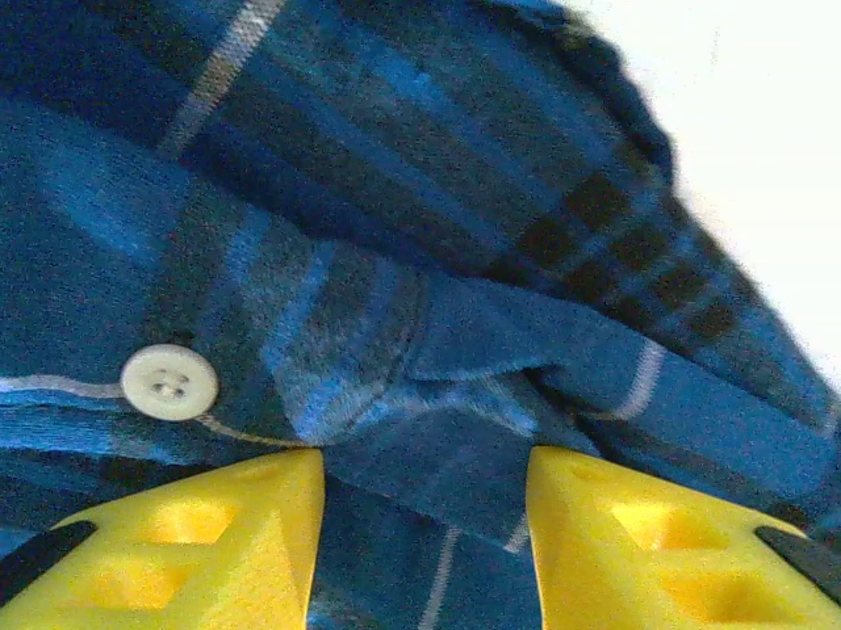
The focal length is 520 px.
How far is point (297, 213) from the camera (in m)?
0.078
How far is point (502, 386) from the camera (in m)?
0.084
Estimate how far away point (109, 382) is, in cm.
7.0
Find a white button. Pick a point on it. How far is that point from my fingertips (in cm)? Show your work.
Where the fingertips would meet: at (423, 472), depth ≈ 9.5 cm
White button: at (170, 382), depth ≈ 7.1 cm
Ahead = object depth - fingertip depth = 7.1 - 9.5 = -2.4 cm
Right of the fingertips ≈ -3.6 cm
Down from the fingertips ≈ -2.0 cm
Straight-line distance = sqrt(ahead^2 + right^2 + down^2) = sqrt((-2.4)^2 + (-3.6)^2 + (-2.0)^2) = 4.8 cm
